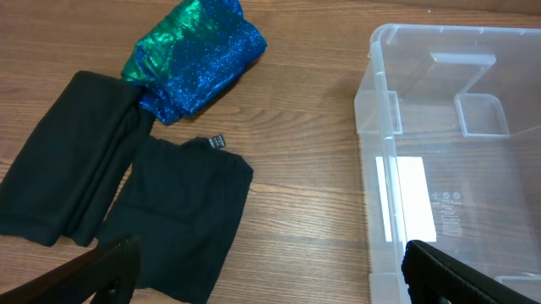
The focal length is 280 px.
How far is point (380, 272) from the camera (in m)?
0.346
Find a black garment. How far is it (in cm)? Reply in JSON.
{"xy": [59, 186], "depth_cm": 34.4}
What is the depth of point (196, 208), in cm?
37.5
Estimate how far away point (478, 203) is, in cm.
39.9
